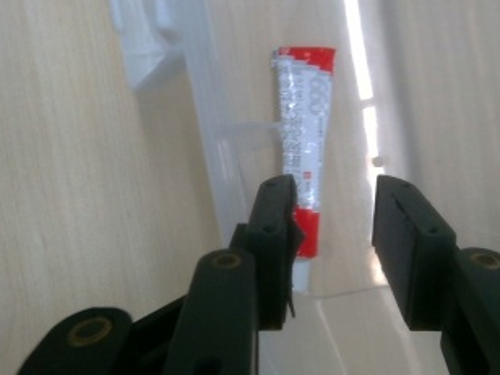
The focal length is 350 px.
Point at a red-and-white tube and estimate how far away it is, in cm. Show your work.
Position in the image: (302, 62)
Endpoints: (304, 47), (304, 257)
Size in pixels = 257 - 47 = 210 px
Real size: about 11.0 cm
Distance = focal length * real size / size in pixels = 350 * 11.0 / 210 = 18.3 cm
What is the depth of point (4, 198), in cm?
19.1
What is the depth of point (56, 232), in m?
0.194
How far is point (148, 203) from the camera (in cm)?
19.6
